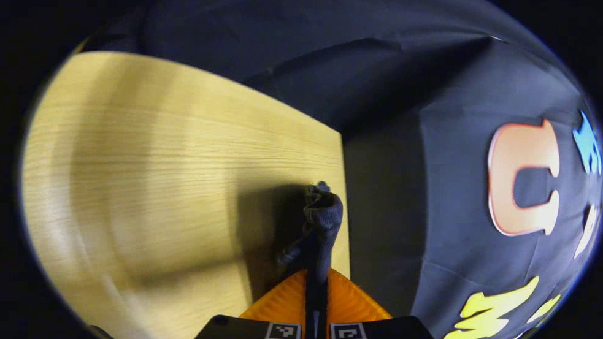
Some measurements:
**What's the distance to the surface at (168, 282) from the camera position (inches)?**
That's 3.3 inches.

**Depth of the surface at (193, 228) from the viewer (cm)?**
About 11.5 centimetres.

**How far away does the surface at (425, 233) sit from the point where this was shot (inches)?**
Somewhere near 11.9 inches.

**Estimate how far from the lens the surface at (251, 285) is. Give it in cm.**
Close to 14.6 centimetres.

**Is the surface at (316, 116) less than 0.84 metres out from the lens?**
yes

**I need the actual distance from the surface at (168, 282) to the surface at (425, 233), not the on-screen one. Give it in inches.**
About 15.6 inches.

